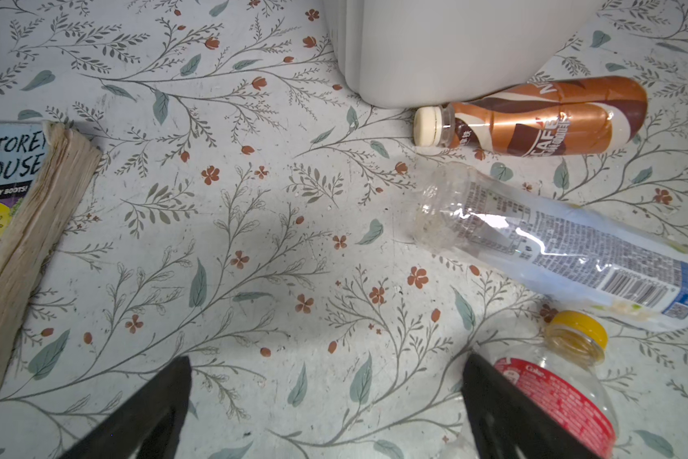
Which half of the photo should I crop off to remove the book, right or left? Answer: left
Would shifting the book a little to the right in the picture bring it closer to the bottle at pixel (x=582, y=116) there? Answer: yes
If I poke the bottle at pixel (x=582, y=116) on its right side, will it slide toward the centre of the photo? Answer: yes
